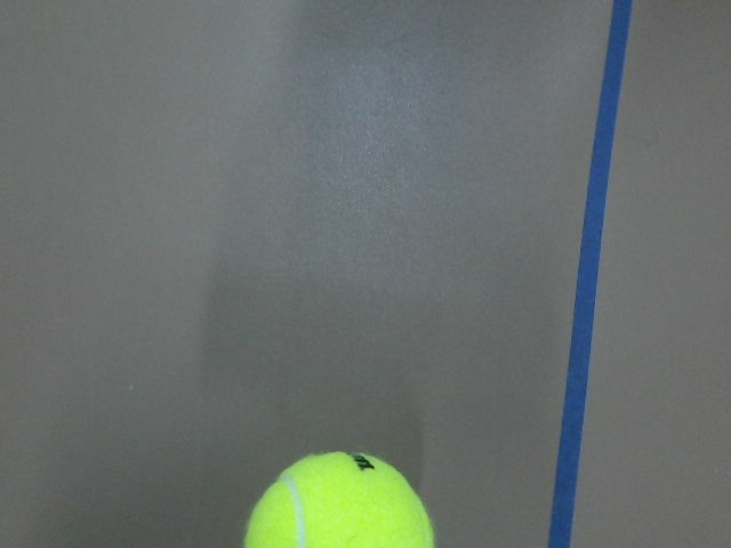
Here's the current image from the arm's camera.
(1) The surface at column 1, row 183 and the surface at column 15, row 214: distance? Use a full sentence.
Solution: The surface at column 15, row 214 lies at a distance from the surface at column 1, row 183 of about 17 millimetres.
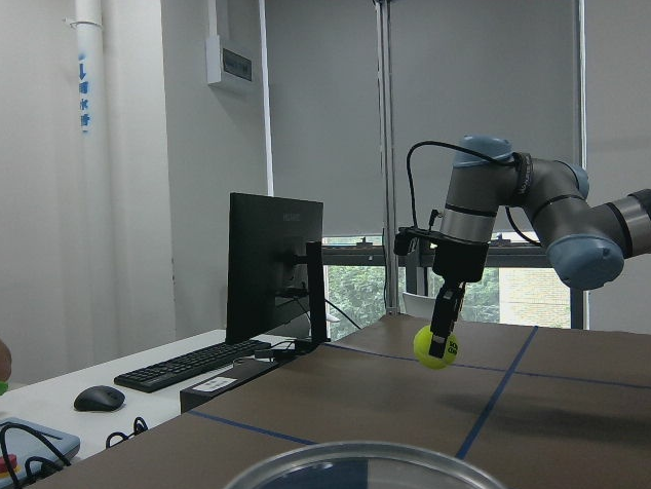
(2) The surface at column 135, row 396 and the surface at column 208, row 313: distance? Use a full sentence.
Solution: The surface at column 208, row 313 lies at a distance from the surface at column 135, row 396 of about 1397 millimetres.
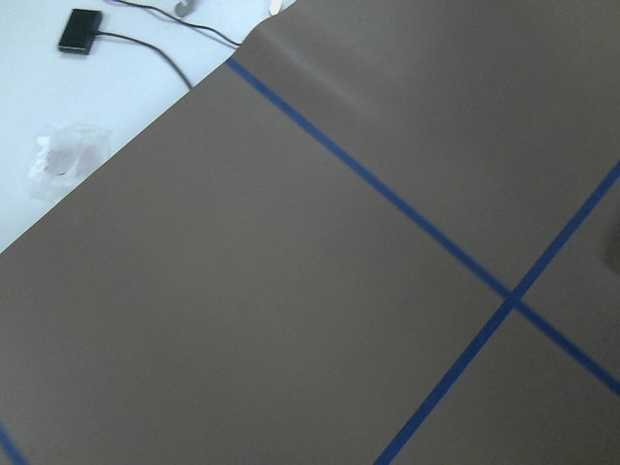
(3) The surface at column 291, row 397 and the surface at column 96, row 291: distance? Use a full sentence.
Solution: The surface at column 96, row 291 lies at a distance from the surface at column 291, row 397 of about 219 millimetres.
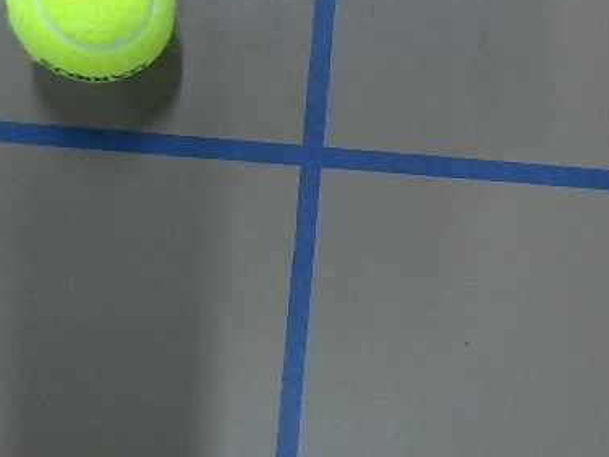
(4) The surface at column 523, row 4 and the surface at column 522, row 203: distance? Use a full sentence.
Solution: The surface at column 522, row 203 lies at a distance from the surface at column 523, row 4 of about 98 millimetres.
